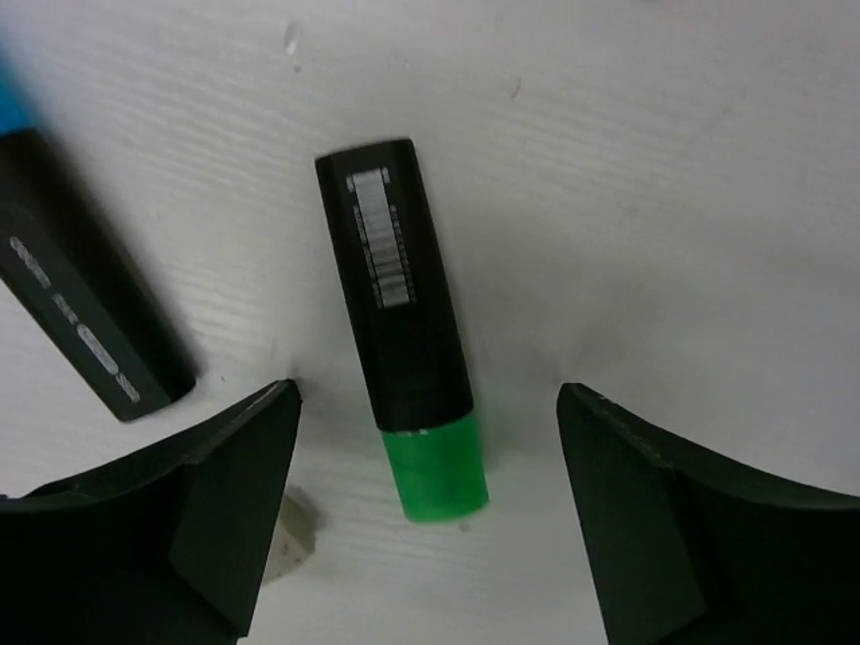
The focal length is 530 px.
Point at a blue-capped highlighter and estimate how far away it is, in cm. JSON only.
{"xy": [74, 304], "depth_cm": 12.3}
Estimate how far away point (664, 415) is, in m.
0.16
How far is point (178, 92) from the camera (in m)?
0.12
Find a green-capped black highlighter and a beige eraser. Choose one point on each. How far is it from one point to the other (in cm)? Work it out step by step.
Green-capped black highlighter: at (403, 355), depth ≈ 13.1 cm
Beige eraser: at (288, 538), depth ≈ 15.4 cm
Difference across the image ≈ 6.5 cm
Depth difference = 15.4 - 13.1 = 2.3 cm
Straight-line distance = √(difference across the image² + depth difference²) = √(6.5² + 2.3²) = 6.9 cm
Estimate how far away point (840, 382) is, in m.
0.16
